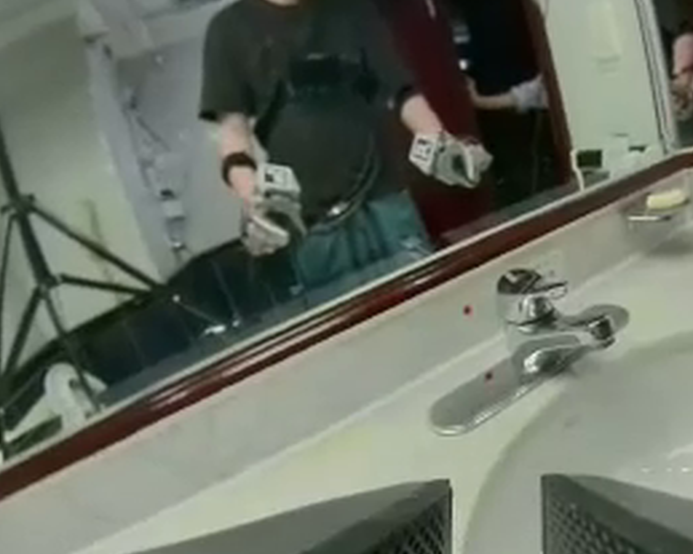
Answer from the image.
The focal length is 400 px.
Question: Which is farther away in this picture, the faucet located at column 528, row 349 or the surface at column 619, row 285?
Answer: the surface at column 619, row 285

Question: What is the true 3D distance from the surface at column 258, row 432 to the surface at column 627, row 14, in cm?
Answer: 115.9 cm

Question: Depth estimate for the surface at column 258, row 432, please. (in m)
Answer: 0.449 m

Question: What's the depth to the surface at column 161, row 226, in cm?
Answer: 210.5 cm

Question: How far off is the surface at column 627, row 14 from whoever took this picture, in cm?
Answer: 72.9 cm

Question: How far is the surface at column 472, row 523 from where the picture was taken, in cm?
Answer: 26.9 cm

